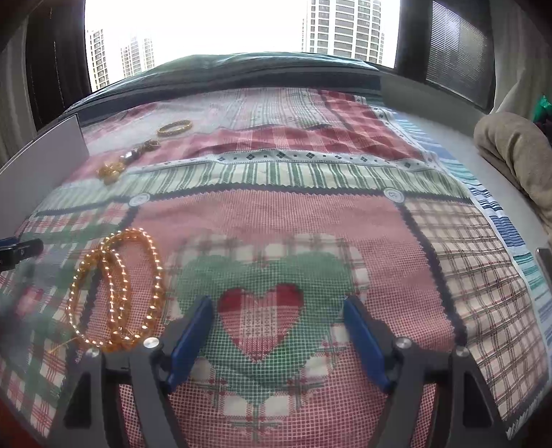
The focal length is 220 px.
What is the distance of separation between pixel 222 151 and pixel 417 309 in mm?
241

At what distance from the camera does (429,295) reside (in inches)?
4.37

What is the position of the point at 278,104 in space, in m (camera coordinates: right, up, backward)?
(0.005, 0.257, -0.427)

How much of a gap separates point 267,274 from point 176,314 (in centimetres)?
5.7

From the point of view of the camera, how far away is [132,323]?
0.097m

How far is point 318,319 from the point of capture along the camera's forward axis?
102mm

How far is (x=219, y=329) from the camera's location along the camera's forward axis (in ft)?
0.323

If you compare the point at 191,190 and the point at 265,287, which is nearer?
the point at 265,287

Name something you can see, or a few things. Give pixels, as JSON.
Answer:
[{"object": "gold bead necklace", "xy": [114, 288]}, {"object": "beige folded cloth", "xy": [526, 163]}, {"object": "bangle", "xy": [174, 128]}]

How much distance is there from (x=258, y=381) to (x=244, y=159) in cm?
20.1

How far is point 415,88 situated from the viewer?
51.1 centimetres

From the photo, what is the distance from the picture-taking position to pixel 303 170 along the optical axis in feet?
0.695

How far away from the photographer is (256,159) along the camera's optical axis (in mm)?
225

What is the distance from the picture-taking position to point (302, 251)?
13.6 cm

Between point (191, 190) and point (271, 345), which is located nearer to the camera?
point (271, 345)

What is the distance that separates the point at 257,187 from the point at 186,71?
561 millimetres

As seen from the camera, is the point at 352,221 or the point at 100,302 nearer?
the point at 100,302

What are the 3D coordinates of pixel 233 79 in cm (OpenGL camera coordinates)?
(-11.8, 40.3, -51.2)
